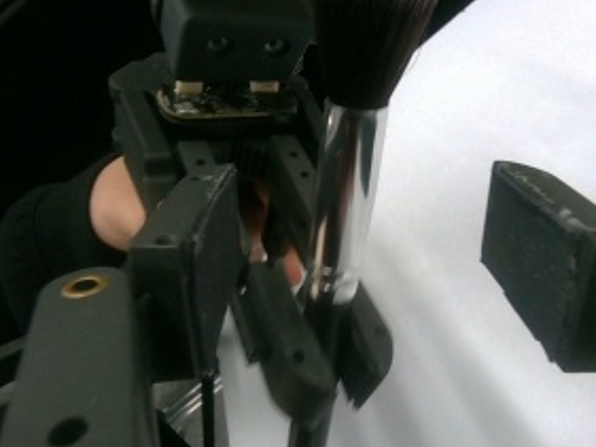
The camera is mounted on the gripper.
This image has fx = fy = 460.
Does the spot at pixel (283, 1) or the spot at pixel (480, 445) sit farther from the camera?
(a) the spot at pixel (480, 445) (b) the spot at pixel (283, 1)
a
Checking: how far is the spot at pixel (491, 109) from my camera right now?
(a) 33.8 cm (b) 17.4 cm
a
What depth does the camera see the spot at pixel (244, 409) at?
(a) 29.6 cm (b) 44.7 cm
a
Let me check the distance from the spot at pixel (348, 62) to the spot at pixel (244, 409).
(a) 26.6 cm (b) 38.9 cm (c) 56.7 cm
a
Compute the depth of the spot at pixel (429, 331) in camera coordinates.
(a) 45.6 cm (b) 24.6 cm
b
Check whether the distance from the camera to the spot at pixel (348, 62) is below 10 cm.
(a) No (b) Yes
b
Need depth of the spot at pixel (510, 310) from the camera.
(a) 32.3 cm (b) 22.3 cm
b
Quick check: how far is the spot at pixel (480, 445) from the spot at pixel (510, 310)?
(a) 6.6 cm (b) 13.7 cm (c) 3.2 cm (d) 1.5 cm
a
